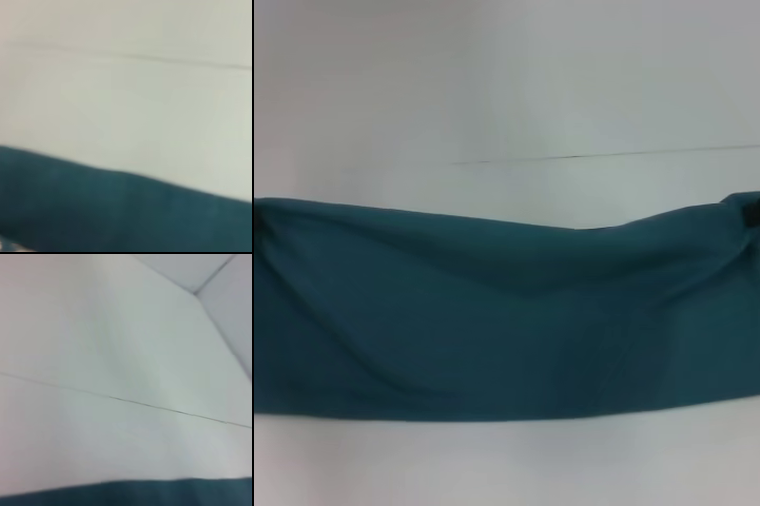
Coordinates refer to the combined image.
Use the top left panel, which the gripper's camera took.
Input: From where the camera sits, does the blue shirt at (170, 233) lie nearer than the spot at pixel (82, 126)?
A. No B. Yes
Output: B. Yes
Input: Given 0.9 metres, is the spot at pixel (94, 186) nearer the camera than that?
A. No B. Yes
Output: B. Yes
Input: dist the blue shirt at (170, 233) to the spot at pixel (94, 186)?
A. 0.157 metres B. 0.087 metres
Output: B. 0.087 metres
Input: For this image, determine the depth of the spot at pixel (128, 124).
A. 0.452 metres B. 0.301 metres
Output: A. 0.452 metres
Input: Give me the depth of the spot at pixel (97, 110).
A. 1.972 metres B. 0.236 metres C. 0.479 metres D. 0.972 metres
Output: C. 0.479 metres
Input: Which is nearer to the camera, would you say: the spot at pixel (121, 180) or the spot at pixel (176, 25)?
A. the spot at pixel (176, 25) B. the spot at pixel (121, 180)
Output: B. the spot at pixel (121, 180)
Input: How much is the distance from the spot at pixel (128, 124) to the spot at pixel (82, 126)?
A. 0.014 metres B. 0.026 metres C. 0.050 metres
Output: C. 0.050 metres
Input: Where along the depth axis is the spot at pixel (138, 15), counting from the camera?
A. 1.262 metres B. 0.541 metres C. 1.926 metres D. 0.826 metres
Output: B. 0.541 metres
